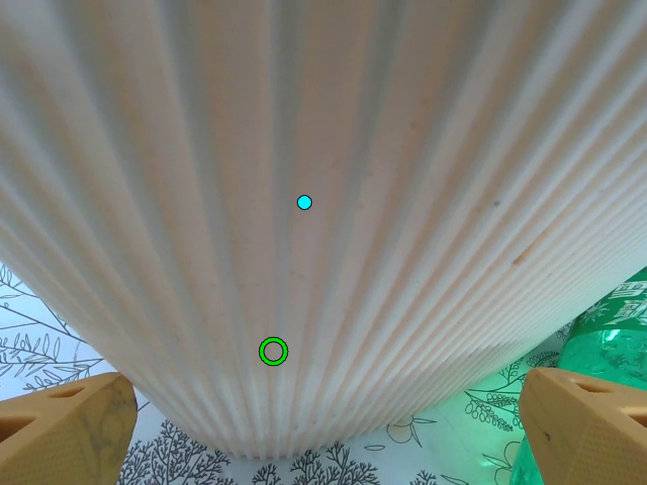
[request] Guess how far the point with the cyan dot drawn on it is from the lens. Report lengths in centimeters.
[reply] roughly 5.5 centimeters
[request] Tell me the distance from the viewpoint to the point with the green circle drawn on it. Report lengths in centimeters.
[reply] roughly 8.2 centimeters
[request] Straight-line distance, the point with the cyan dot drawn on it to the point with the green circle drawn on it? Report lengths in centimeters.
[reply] roughly 4.0 centimeters
